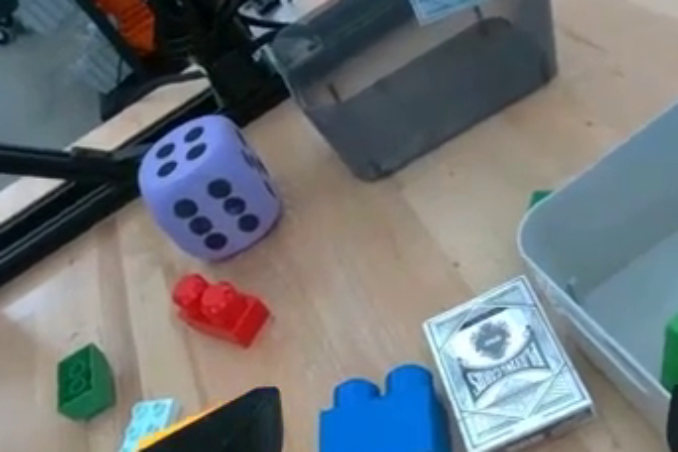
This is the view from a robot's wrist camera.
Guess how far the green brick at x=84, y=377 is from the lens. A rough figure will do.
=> 460 mm
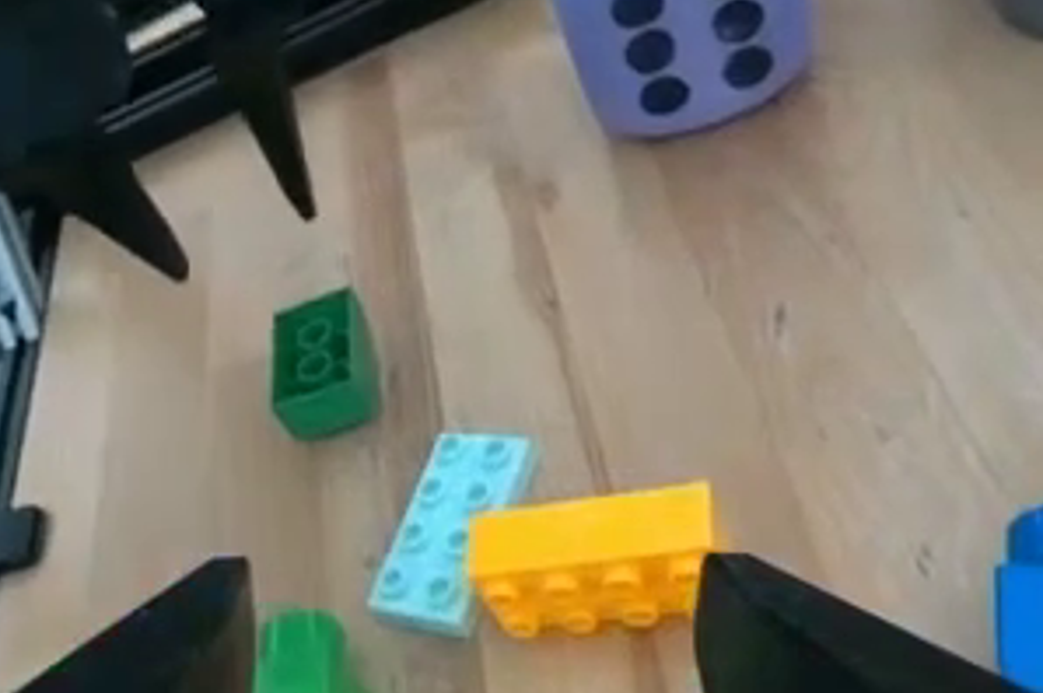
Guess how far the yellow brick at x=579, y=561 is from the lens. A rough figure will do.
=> 285 mm
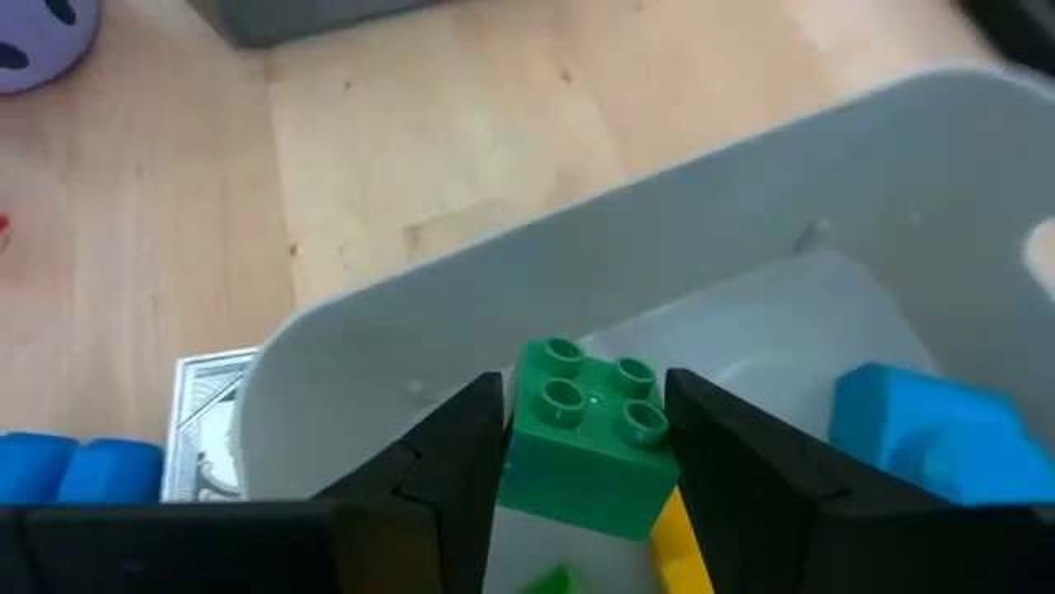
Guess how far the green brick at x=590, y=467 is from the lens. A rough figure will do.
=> 94 mm
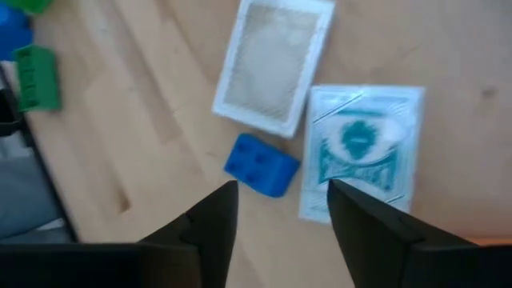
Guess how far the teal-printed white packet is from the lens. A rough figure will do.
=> 159 mm
